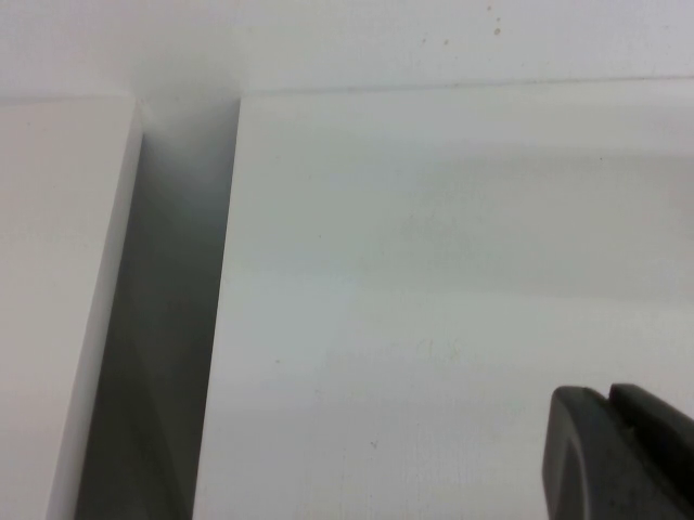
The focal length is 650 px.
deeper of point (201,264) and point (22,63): point (201,264)
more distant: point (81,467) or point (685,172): point (685,172)
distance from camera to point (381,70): 57.6cm
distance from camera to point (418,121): 54.7cm
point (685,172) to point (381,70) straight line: 25.8cm
